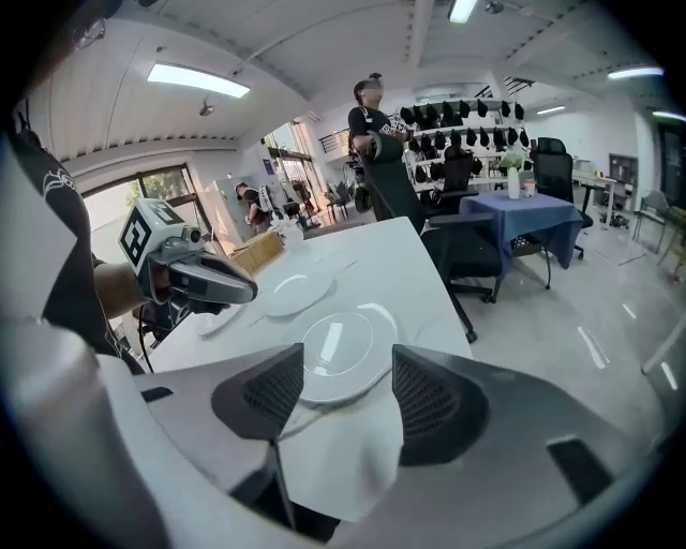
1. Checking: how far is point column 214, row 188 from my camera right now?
2071 millimeters
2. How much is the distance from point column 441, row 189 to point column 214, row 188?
3458 millimeters
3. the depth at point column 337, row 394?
133 millimeters
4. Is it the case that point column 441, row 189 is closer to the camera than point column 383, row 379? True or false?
False
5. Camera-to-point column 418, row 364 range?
66 millimeters
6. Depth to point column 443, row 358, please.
64 millimeters
